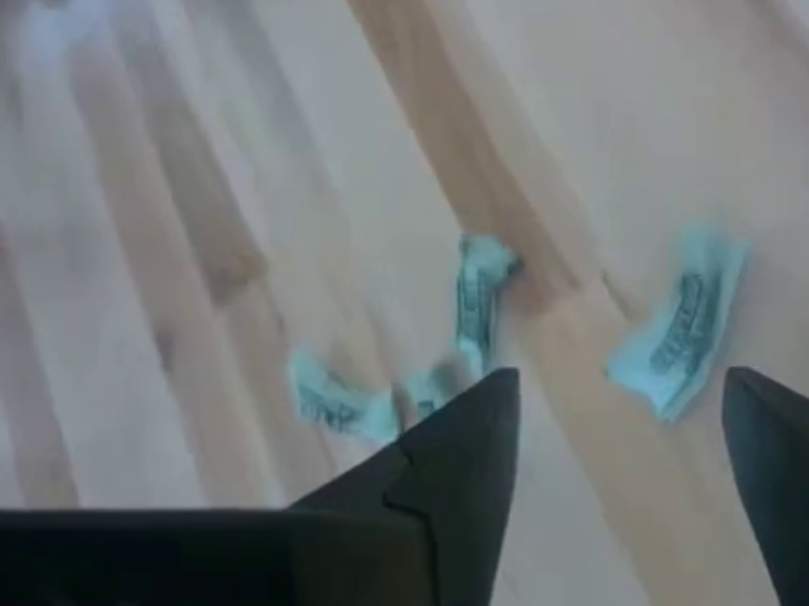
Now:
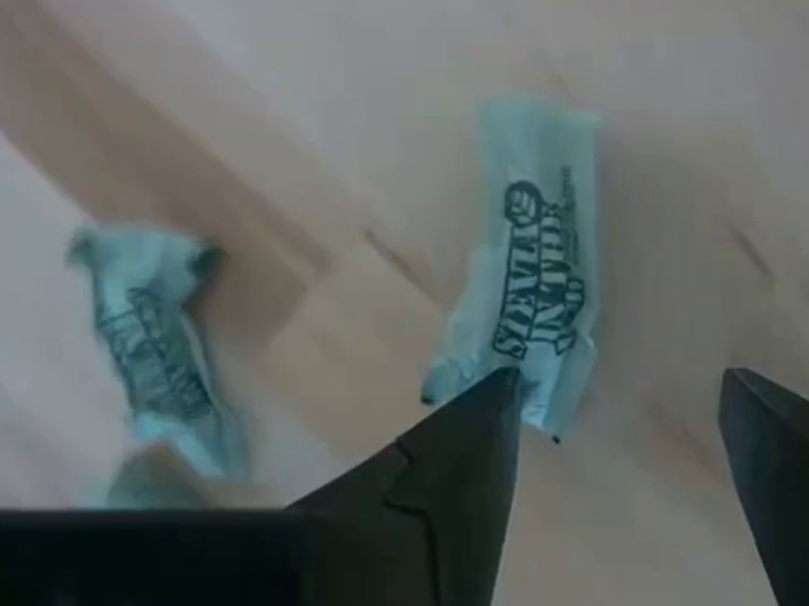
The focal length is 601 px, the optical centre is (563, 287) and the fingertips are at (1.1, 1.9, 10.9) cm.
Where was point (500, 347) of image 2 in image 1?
[654, 362]
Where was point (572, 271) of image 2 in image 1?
[706, 332]
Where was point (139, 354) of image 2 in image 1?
[470, 305]
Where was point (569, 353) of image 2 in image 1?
[692, 374]
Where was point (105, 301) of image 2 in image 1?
[465, 273]
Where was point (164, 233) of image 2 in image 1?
[501, 247]
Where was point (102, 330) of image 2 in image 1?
[459, 288]
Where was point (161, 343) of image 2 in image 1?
[482, 303]
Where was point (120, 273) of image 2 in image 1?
[476, 262]
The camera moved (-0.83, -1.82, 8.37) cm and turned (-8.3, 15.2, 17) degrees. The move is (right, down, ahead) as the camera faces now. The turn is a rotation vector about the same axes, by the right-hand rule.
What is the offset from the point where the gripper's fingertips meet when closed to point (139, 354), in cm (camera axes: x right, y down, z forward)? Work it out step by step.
In image 1: (470, 305)
Lens distortion: small
Corrected for the turn = (470, 305) rotated by (8.3, -15.2, -17) degrees = (294, 270)
Parallax in x = 294 - 139 = 155 px
Pixels from centre = 294 - 563 = -269 px
Depth = (focal length * move right - pixels from centre * move ahead) / parallax = (601 * (-0.83) - (-269) * 8.37) / 155 = (-498.83 - (-2251.53)) / 155 = 1752.7 / 155 = 11.3 cm
Right of the camera = (x - centre x) * depth / focal length = (139 - 563) * 11.3 / 601 = -8.0 cm
Down from the camera = (y - centre y) * depth / focal length = (354 - 287) * 11.3 / 601 = 1.3 cm
Offset = (right, down, depth) - fingertips = (-8.0, 1.3, 11.3) - (1.1, 1.9, 10.9) = (-9.1, -0.6, 0.4) cm
Between the fingers? no
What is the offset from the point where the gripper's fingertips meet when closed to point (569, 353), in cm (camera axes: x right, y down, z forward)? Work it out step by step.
In image 1: (692, 374)
Lens distortion: small
Corrected for the turn = (692, 374) rotated by (8.3, -15.2, -17) degrees = (539, 269)
Parallax in y = 269 - 353 = -84 px
Pixels from centre = 269 - 287 = -18 px
Depth = (focal length * move down - pixels from centre * move ahead) / parallax = (601 * (-1.82) - (-18) * 8.37) / (-84) = (-1093.82 - (-150.66)) / (-84) = -943.16 / (-84) = 11.2 cm
Right of the camera = (x - centre x) * depth / focal length = (569 - 563) * 11.2 / 601 = 0.1 cm
Down from the camera = (y - centre y) * depth / focal length = (353 - 287) * 11.2 / 601 = 1.2 cm
Offset = (right, down, depth) - fingertips = (0.1, 1.2, 11.2) - (1.1, 1.9, 10.9) = (-1.0, -0.7, 0.3) cm
Between the fingers? yes
